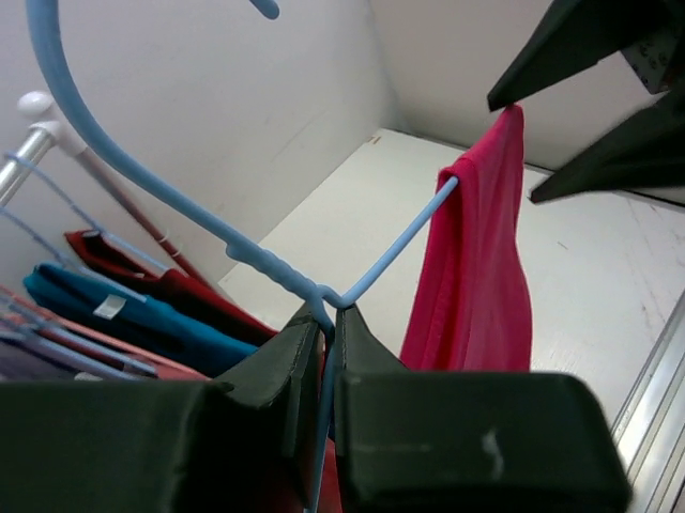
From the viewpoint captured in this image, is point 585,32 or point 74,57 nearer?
point 585,32

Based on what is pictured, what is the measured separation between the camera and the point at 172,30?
60.5cm

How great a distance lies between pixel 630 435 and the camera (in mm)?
516

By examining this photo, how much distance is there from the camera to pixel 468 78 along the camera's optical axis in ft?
2.728

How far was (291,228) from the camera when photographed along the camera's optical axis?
0.908 meters

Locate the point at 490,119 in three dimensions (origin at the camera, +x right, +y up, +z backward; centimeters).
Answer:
(30.5, 30.0, -87.2)

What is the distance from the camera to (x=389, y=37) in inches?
34.75

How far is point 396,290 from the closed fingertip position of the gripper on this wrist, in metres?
0.598

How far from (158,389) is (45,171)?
66.9 centimetres

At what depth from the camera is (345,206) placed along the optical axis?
907 mm

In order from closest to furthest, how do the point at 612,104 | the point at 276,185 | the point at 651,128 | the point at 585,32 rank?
the point at 651,128, the point at 585,32, the point at 612,104, the point at 276,185

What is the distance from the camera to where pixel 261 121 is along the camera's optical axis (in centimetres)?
78.2

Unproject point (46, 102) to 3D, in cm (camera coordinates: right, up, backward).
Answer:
(-28.1, 15.1, -38.9)

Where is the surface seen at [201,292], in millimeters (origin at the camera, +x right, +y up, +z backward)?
(-144, -30, -418)

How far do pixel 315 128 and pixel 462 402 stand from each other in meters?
0.906

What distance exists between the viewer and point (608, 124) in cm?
71.5

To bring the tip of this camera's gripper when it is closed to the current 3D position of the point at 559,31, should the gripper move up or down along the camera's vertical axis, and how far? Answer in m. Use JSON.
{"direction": "up", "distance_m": 0.138}

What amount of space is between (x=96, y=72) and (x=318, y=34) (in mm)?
411

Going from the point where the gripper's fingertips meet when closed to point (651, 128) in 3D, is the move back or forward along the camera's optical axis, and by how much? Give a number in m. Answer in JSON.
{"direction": "forward", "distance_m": 0.030}

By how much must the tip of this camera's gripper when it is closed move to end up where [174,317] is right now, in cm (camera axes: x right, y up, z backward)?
(-15.3, -3.6, -23.9)

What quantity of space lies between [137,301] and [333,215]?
539 mm

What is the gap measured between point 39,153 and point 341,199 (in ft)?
1.989

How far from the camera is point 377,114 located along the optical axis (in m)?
1.013

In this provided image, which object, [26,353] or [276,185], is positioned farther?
[276,185]

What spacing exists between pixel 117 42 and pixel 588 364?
784 millimetres

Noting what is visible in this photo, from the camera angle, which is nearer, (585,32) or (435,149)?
(585,32)

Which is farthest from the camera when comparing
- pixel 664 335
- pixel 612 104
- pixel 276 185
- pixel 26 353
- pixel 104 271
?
pixel 276 185
